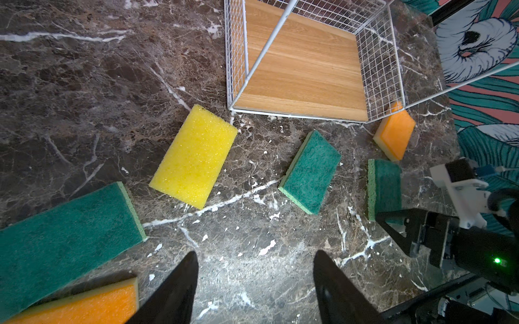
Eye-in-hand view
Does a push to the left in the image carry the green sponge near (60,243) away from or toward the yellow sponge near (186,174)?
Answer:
Away from
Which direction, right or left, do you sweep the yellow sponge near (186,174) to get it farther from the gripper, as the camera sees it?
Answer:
Left
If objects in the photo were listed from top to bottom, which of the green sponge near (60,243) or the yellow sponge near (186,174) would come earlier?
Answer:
The yellow sponge
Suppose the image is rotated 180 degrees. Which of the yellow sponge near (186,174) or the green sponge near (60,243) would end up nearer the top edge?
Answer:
The green sponge
